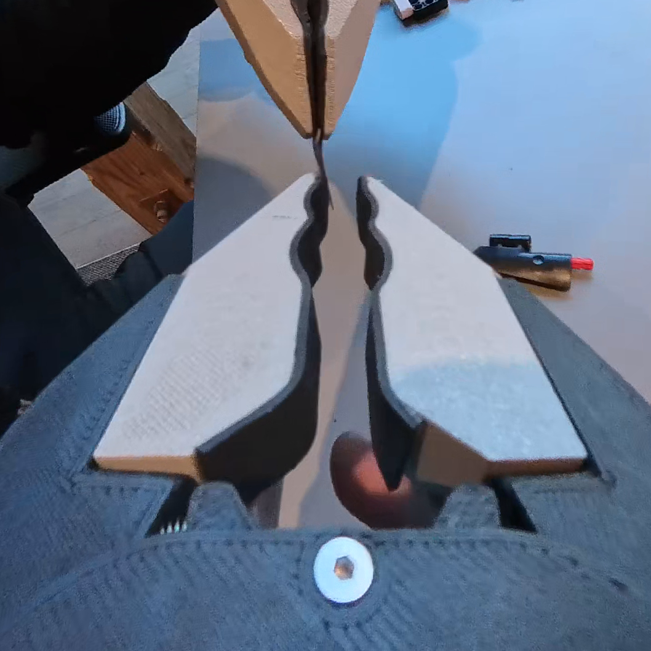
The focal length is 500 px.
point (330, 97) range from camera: 127 mm.
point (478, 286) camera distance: 93 mm.
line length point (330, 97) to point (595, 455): 105 mm.
